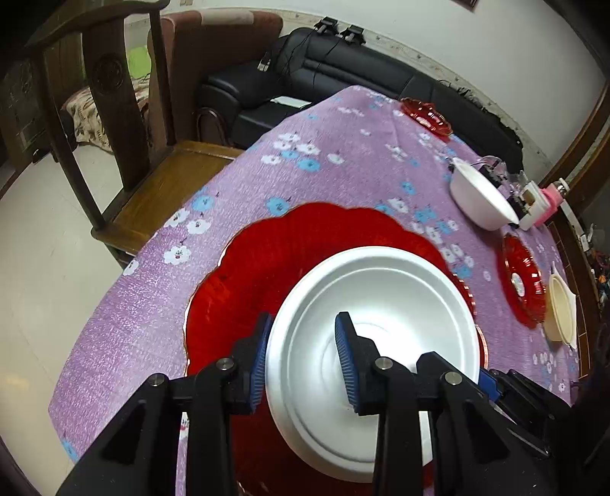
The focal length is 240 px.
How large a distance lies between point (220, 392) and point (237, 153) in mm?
710

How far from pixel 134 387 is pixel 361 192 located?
27.0cm

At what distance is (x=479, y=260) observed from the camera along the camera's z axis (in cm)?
26.0

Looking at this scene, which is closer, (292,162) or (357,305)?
(357,305)

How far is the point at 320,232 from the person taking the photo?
6.12 inches

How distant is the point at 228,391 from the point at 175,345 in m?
0.077

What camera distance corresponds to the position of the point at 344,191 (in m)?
0.240

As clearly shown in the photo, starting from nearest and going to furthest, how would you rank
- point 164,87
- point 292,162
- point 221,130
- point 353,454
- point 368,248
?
point 353,454, point 368,248, point 292,162, point 164,87, point 221,130

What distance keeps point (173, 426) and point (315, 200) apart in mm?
207

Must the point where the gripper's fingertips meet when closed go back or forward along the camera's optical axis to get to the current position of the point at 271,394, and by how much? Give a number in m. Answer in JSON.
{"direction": "back", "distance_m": 0.044}

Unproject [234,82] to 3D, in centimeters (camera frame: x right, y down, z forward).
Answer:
(-34.2, -85.4, 87.6)

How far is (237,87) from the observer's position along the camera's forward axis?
876mm

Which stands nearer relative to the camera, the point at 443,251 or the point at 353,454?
the point at 353,454

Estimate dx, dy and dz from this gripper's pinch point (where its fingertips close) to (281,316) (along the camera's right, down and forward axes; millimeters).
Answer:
(-10, -8, -25)

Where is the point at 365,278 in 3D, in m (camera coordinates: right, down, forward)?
(0.036, 0.013, 0.136)

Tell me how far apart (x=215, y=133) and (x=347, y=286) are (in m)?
1.263

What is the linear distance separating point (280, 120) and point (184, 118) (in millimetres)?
530

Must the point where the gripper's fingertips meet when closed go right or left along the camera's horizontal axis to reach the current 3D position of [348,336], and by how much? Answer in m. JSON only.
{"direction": "right", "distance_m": 0.020}

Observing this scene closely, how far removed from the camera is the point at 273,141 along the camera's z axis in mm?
256

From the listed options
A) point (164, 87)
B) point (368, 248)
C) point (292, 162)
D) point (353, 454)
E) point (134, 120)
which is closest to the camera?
point (353, 454)

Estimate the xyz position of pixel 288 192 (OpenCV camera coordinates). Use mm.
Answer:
(-15, -60, 212)

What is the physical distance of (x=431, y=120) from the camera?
511mm

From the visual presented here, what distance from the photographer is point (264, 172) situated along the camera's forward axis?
0.218 m

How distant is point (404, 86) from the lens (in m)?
1.011

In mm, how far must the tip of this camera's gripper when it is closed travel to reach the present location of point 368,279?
44

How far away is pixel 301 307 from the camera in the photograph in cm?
11.2
